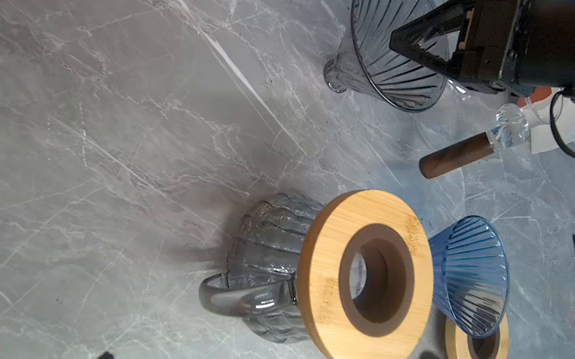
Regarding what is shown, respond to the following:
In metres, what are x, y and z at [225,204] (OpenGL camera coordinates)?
(-0.051, -0.019, -0.274)

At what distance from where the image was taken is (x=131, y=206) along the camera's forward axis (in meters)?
0.24

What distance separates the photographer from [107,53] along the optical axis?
0.24 meters

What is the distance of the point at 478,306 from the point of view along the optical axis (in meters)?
0.33

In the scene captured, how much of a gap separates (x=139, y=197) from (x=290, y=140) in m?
0.14

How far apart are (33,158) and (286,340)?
209 mm

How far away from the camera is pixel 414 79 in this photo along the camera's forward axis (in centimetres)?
31.1

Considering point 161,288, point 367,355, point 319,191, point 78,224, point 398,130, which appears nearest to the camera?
point 367,355

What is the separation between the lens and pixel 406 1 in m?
0.30

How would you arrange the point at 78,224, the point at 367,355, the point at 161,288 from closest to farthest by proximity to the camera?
the point at 367,355 < the point at 78,224 < the point at 161,288

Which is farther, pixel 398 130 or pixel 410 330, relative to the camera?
pixel 398 130

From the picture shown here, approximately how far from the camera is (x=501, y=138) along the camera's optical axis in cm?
31.8

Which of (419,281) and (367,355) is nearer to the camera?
(367,355)

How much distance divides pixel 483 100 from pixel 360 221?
1.260 ft

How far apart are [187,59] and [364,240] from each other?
0.19 metres

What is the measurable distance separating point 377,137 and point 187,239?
22.3 cm

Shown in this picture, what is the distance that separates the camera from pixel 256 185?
0.951ft

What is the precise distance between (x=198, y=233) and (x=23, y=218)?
11.2 cm

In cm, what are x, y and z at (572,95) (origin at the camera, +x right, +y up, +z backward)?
(19.0, 5.2, -23.9)

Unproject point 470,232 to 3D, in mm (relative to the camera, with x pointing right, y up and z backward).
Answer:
(171, -46, -333)

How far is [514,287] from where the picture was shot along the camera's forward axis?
48.0 cm

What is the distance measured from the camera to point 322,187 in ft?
1.07

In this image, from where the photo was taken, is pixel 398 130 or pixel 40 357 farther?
pixel 398 130
